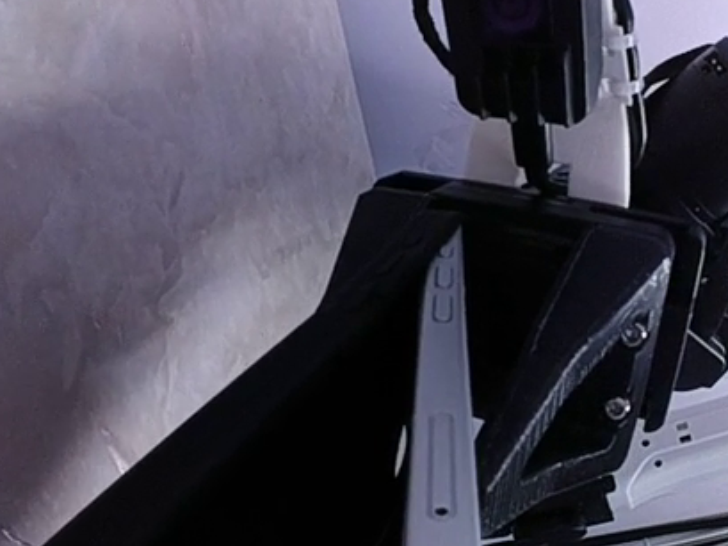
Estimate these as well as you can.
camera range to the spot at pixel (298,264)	13.3 inches.
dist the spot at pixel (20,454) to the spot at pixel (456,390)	4.4 inches.
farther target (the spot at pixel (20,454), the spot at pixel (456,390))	The spot at pixel (20,454).
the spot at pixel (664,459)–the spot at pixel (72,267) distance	15.9 inches.
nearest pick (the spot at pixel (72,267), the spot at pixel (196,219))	The spot at pixel (72,267).
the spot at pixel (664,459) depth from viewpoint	15.8 inches.
